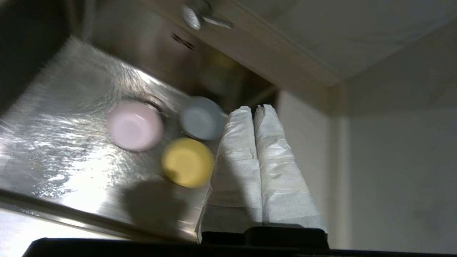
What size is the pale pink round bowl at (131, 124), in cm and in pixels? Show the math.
True span ~ 13.4 cm
Opposite edges: (110, 114), (160, 139)
Span in pixels = sqrt((160 - 110)**2 + (139 - 114)**2) = 56 px
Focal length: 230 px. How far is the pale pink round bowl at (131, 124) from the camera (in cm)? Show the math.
Distance from the camera = focal length * true span / span in pixels = 230 * 13.4 / 56 = 55.0 cm
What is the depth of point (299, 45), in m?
0.60
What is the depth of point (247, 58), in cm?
54.4
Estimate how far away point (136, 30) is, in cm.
51.5
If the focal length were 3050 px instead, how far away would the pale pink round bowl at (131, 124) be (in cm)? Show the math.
Distance from the camera = focal length * true span / span in pixels = 3050 * 13.4 / 56 = 729.8 cm
